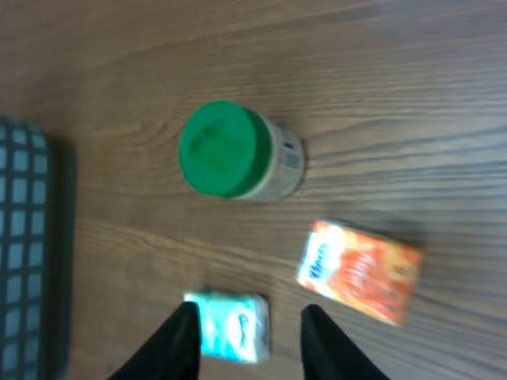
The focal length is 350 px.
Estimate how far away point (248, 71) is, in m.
0.330
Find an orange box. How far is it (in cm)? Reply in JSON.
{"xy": [358, 269], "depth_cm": 23.8}
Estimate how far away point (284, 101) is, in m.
0.308
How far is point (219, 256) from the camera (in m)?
0.334
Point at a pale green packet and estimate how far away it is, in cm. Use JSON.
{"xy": [234, 313], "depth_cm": 28.7}
